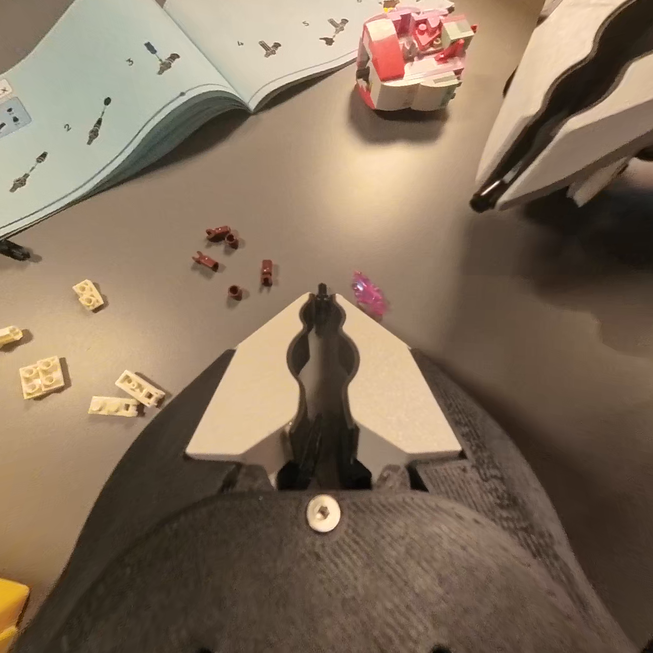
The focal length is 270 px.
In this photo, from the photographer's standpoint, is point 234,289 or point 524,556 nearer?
point 524,556

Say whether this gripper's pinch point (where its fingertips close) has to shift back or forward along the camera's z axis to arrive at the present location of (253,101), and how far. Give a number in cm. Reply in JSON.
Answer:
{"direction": "forward", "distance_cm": 3.5}

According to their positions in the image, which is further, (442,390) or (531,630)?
(442,390)

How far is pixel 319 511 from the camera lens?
0.170 feet

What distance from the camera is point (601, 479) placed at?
13.3cm

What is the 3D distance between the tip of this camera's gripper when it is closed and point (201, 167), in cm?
12.1

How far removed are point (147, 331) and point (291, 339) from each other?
9.6 centimetres

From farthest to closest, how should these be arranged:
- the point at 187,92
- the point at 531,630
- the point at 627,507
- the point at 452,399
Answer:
the point at 187,92 > the point at 627,507 > the point at 452,399 > the point at 531,630

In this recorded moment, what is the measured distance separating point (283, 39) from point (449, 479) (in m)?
0.294

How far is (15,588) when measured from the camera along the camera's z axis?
111 mm

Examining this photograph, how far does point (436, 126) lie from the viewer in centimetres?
19.1

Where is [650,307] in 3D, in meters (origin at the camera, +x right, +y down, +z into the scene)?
(0.187, -0.011, 0.158)

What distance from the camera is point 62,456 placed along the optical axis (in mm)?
129

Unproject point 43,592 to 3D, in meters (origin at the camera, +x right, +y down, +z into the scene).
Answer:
(-0.119, 0.112, 0.115)

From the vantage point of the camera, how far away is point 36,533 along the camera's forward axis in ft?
0.396

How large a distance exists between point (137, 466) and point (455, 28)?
271 millimetres

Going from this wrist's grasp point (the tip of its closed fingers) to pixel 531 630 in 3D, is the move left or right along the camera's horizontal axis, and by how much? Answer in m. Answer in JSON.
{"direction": "right", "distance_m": 0.028}

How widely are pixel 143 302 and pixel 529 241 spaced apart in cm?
23.0

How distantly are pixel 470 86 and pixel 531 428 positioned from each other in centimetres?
23.8

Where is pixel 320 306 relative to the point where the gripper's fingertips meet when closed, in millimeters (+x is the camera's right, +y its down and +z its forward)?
(-4, 4, 0)

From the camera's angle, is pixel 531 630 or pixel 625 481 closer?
pixel 531 630

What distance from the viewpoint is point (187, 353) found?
0.473 ft

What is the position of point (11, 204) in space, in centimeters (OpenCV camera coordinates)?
(-18.8, -7.2, 16.3)

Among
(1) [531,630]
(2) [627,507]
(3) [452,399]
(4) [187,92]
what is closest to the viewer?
(1) [531,630]

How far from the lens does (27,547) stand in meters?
0.119

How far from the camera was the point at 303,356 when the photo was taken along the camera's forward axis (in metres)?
0.105

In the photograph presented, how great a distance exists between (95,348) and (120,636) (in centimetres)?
14.4
